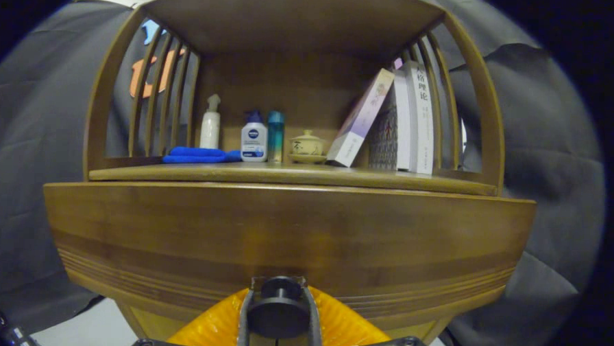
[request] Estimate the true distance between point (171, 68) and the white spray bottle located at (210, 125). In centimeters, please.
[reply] 20.0 cm
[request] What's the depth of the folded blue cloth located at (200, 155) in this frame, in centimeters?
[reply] 39.2 cm
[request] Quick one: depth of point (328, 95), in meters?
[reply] 0.549 m
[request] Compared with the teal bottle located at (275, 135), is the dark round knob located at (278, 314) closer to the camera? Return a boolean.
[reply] true
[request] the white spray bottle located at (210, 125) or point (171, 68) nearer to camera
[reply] point (171, 68)
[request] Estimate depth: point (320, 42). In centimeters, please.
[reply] 48.1 cm
